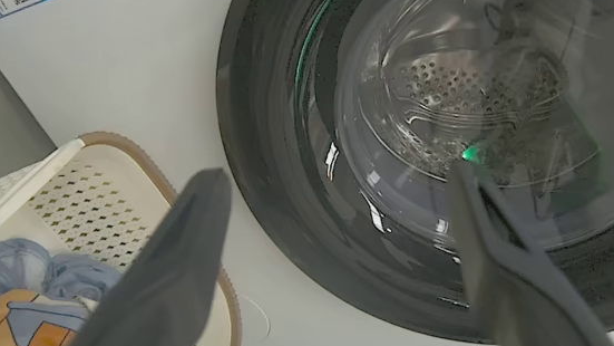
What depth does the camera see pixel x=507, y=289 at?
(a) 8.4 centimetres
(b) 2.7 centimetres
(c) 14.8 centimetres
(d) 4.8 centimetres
(a) 8.4 centimetres
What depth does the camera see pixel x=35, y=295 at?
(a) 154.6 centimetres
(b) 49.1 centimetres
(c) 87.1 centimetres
(b) 49.1 centimetres
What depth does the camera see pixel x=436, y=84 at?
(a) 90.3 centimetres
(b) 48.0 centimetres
(b) 48.0 centimetres
